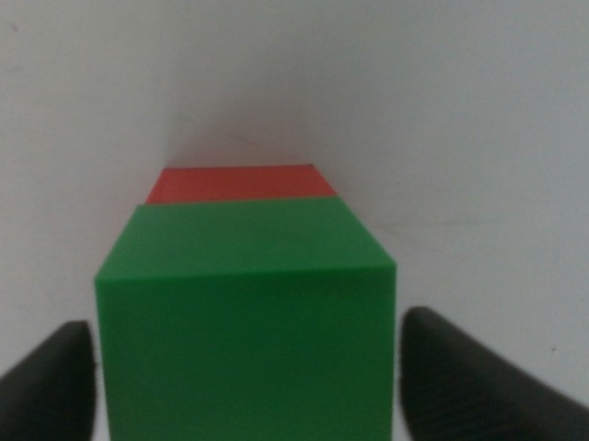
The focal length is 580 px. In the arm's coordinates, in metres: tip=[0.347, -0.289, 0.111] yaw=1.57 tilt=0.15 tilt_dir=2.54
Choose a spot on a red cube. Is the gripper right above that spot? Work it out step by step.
Red cube: at (238, 184)
Where the gripper would land: (254, 362)
Gap right in the picture ≈ 0.002 m
Gap up in the picture ≈ 0.027 m
Picture right, in the arm's axes = (cos(yaw), sin(yaw)) = (cos(1.57), sin(1.57)) = (0.001, 1.000)
Picture up, in the arm's axes = (-sin(yaw), cos(yaw)) = (-1.000, 0.001)
Move = gap right · picture right + gap up · picture up = 0.002 · (0.001, 1.000) + 0.027 · (-1.000, 0.001) = (-0.027, 0.002) m
Target = tip + move = (0.347, -0.289) + (-0.027, 0.002) = (0.320, -0.287) m
Distance to move = √((-0.027)² + 0.002²) = 0.027 m
Lined up (within 0.02 m)? 0.027 ≥ 0.02, so no
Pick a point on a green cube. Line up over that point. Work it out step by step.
Green cube: at (248, 315)
Where the gripper would land: (254, 362)
Gap right in the picture ≈ -0.003 m
Gap up in the picture ≈ 0.017 m
Picture right, in the arm's axes = (cos(yaw), sin(yaw)) = (cos(1.57), sin(1.57)) = (0.001, 1.000)
Picture up, in the arm's axes = (-sin(yaw), cos(yaw)) = (-1.000, 0.001)
Move = gap right · picture right + gap up · picture up = -0.003 · (0.001, 1.000) + 0.017 · (-1.000, 0.001) = (-0.017, -0.003) m
Target = tip + move = (0.347, -0.289) + (-0.017, -0.003) = (0.330, -0.292) m
Distance to move = √((-0.017)² + (-0.003)²) = 0.017 m
Lined up to begin with (within 0.02 m)? 0.017 < 0.02, so yes
